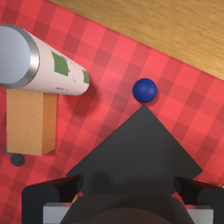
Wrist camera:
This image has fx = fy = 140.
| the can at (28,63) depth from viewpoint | 12.5 cm. |
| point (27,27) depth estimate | 26.8 cm. |
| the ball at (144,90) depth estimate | 19.9 cm. |
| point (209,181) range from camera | 22.7 cm. |
